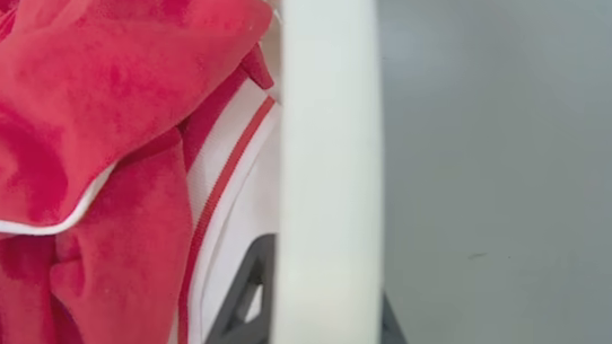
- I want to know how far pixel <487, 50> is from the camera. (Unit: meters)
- 0.367 m from the camera.
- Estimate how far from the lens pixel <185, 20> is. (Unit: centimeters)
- The depth is 16.9 cm.
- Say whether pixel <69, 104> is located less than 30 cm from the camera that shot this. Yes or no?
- yes
